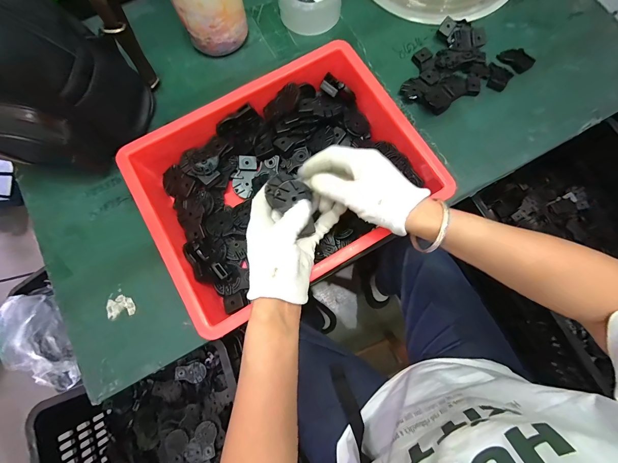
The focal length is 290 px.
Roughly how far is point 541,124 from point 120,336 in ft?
2.30

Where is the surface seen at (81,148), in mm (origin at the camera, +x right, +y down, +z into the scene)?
(-288, -105, 363)

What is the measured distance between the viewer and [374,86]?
0.38 meters

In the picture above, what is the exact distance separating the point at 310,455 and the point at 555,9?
882mm

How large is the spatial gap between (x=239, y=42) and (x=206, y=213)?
0.30 metres

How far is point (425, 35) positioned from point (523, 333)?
62.4 cm

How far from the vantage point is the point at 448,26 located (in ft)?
1.55

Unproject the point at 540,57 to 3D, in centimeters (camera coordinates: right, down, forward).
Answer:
(38.2, -28.7, 47.3)

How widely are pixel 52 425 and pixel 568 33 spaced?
111.7cm

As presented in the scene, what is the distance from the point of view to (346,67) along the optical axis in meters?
0.40

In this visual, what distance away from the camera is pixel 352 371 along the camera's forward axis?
0.54 m

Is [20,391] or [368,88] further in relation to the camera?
[20,391]

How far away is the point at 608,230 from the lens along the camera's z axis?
0.65 metres

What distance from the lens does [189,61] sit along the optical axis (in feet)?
1.61

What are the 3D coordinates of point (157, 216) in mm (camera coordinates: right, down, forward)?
(-181, -17, 342)

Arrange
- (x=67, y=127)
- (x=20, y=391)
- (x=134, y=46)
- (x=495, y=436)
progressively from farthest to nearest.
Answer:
(x=20, y=391)
(x=134, y=46)
(x=67, y=127)
(x=495, y=436)

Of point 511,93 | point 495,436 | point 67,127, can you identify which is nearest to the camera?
point 495,436

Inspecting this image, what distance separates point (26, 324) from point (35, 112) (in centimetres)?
73.9

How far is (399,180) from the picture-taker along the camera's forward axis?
11.17 inches

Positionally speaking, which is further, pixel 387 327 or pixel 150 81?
pixel 387 327

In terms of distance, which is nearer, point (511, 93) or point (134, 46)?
point (134, 46)

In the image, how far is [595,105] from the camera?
45.1 cm

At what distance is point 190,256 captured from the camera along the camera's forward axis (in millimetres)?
352
